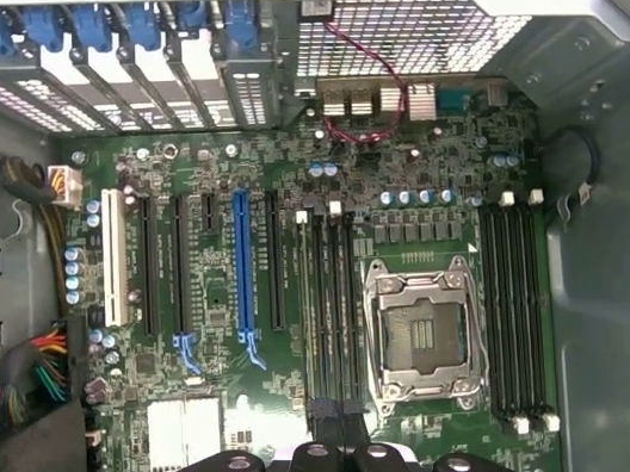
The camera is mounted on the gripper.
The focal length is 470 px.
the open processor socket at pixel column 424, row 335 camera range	314 mm
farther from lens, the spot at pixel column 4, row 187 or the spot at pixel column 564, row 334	the spot at pixel column 564, row 334
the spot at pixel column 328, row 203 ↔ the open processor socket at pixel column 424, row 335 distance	109 mm
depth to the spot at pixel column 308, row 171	319 mm
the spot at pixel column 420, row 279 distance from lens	313 mm
